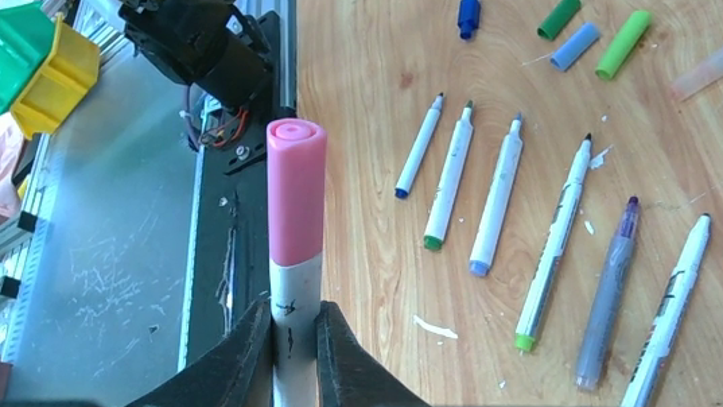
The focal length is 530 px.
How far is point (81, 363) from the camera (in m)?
0.568
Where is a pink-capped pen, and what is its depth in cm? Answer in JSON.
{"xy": [294, 140], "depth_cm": 9.9}
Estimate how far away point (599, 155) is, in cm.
30.3
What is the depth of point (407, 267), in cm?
35.8
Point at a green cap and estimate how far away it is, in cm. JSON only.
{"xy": [563, 12], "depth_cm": 34.6}
